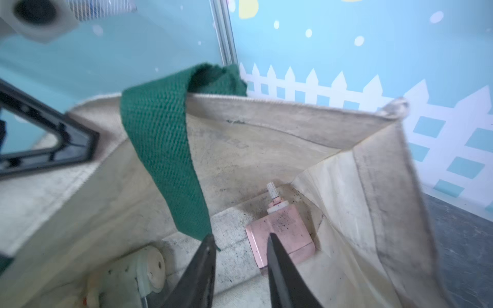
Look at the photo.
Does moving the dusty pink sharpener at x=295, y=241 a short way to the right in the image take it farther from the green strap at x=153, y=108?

Yes

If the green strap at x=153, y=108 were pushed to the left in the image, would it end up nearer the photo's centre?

No

